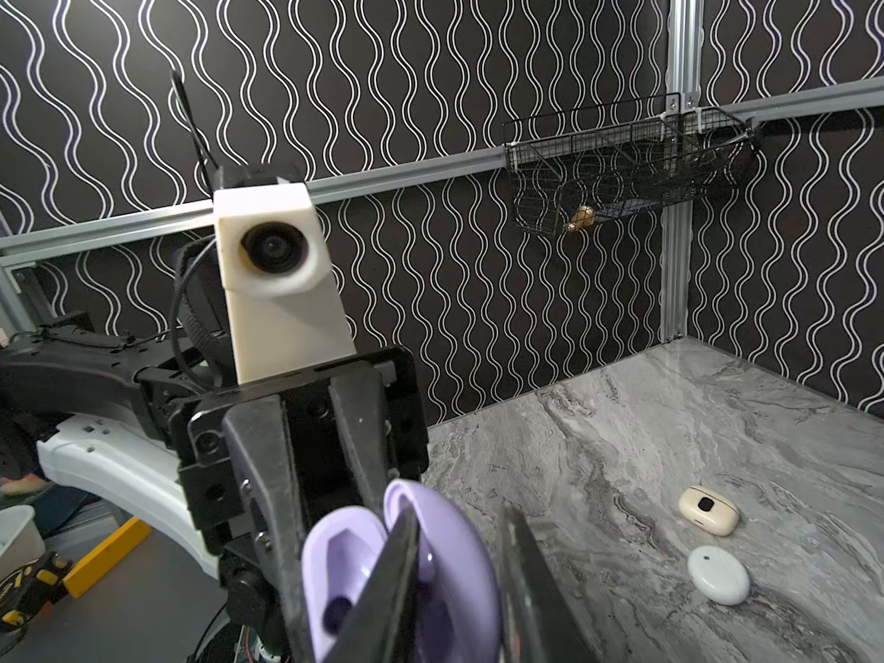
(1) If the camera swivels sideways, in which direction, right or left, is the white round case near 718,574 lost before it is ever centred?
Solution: Left
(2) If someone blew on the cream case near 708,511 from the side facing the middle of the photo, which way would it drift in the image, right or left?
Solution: Right
